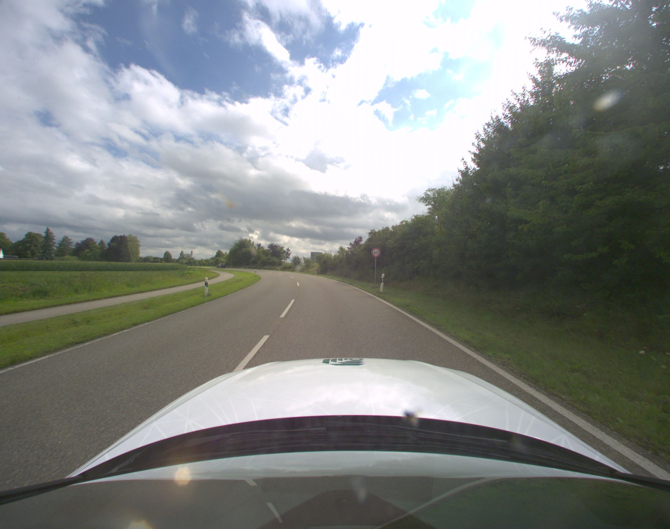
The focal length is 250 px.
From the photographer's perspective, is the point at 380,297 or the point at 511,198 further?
the point at 380,297

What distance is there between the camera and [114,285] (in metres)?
16.9

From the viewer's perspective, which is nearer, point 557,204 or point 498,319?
point 557,204

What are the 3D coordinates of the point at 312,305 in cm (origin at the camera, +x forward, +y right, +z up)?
(954, -105, -160)

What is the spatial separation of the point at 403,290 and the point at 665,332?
10324 mm

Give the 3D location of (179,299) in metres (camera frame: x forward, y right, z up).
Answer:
(12.77, -8.17, -1.82)

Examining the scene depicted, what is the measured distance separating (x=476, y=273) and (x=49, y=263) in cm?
9054

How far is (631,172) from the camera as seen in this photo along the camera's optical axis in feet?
21.1

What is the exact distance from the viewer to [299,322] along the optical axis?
6.81 m

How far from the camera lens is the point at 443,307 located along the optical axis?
30.3ft

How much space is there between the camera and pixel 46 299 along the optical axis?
479 inches

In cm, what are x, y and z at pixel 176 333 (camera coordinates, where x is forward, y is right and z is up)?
(598, -389, -166)

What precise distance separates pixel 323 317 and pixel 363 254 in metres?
21.6

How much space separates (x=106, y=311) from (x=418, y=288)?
14117mm

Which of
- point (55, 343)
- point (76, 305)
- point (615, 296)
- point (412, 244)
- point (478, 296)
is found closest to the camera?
point (55, 343)

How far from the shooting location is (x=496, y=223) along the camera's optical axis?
29.4 ft

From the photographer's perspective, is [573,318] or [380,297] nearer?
[573,318]

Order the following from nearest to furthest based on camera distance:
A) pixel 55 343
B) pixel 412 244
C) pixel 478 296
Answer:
pixel 55 343, pixel 478 296, pixel 412 244

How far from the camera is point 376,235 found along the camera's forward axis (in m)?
22.1

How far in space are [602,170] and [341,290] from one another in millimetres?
11759

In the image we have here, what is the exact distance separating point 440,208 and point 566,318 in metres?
10.8

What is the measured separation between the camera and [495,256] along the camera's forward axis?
380 inches

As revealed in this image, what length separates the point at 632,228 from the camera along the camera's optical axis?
18.3 feet
